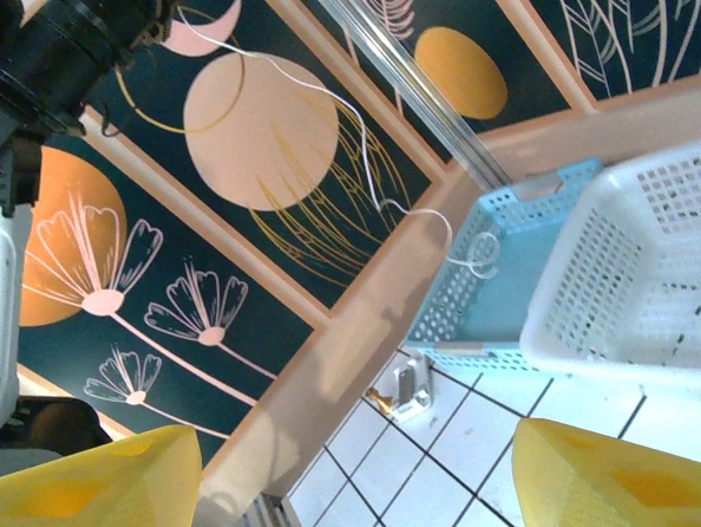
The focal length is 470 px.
> In terms of distance from the camera, by what margin does pixel [637, 277] exceed pixel [18, 66]? Spell it out.
Eight inches
> Which lies at the greater depth: pixel [642, 184] or the blue basket at [497, 293]?
The blue basket at [497, 293]
> For this image, determine the depth of pixel [270, 93]. Spell it out.
Thirty inches
> From the camera, how far is pixel [630, 209]? Spell it out.
Twenty-one inches
> what is distance of pixel [296, 321] to the camera
Spell it out.
Thirty-two inches
> Could you estimate how far pixel [56, 93] is from the camera? Spell it out.
Thirteen inches
> dist pixel [642, 184] to the blue basket at [497, 293]? Spell it out.
Ten inches
